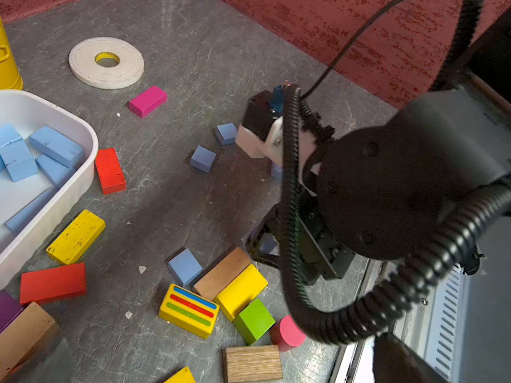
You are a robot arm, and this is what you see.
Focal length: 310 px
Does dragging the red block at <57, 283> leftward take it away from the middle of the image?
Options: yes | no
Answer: yes
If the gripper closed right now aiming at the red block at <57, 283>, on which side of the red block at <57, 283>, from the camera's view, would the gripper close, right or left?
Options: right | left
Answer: right
